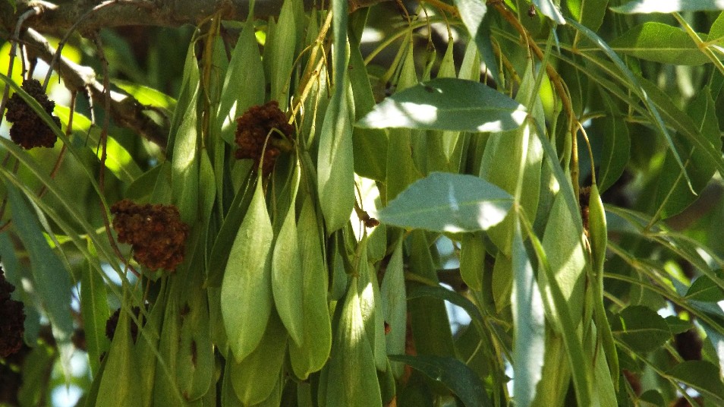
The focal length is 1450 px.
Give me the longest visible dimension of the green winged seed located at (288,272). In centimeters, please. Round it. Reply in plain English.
The estimate for the length of the green winged seed located at (288,272) is 4 cm.

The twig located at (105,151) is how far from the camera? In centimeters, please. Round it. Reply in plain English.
The twig located at (105,151) is at a depth of 38 cm.

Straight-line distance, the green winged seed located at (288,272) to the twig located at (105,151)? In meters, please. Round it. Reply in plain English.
The segment joining the green winged seed located at (288,272) and the twig located at (105,151) has a length of 0.10 m.

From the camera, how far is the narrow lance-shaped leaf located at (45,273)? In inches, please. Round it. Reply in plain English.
Along the camera's viewing axis, the narrow lance-shaped leaf located at (45,273) is 14 in out.

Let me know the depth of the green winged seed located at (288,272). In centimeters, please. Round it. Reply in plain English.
The green winged seed located at (288,272) is at a depth of 29 cm.

